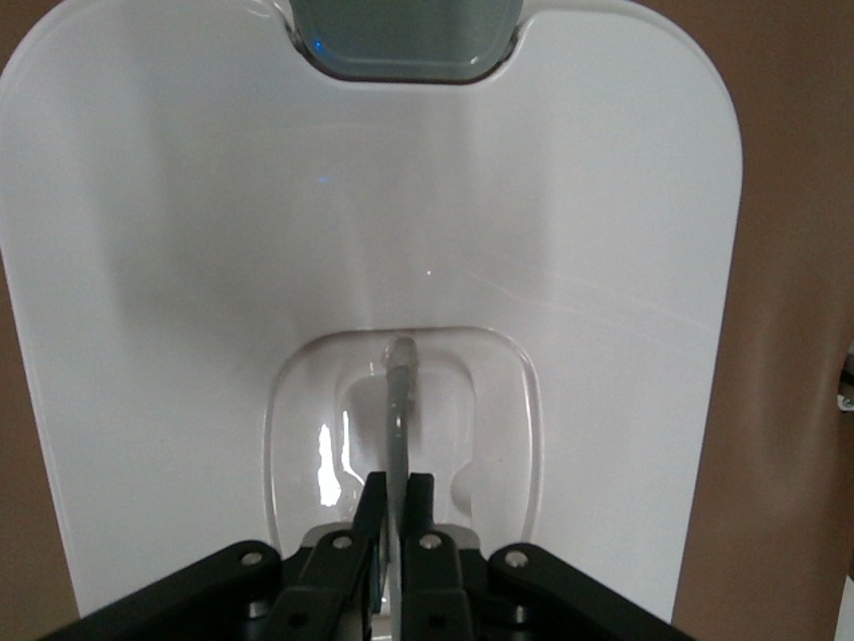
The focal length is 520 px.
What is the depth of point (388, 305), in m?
0.149
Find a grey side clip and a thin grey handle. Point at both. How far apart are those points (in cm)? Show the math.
Grey side clip: at (404, 35), depth ≈ 12.5 cm
Thin grey handle: at (398, 402), depth ≈ 14.1 cm
Difference across the image ≈ 9.2 cm
Depth difference = 14.1 - 12.5 = 1.6 cm
Total distance = √(difference across the image² + depth difference²) = √(9.2² + 1.6²) = 9.3 cm
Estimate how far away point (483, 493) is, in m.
0.167
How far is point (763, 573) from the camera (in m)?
0.523
